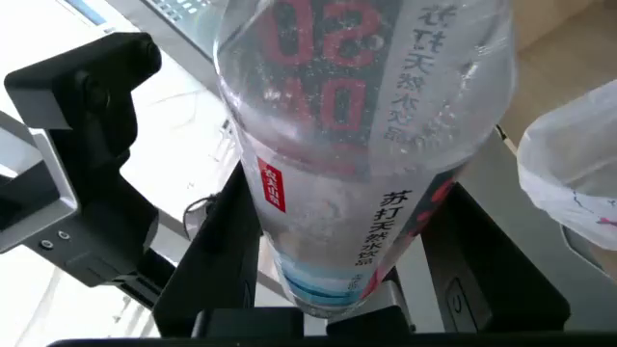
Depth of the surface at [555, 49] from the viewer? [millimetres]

805 millimetres

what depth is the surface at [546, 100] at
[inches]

28.8 inches

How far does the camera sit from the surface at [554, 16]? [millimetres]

765 millimetres

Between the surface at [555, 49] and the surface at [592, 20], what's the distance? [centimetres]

8.5 centimetres

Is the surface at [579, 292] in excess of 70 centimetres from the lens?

yes

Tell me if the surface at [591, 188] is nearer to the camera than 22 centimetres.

no

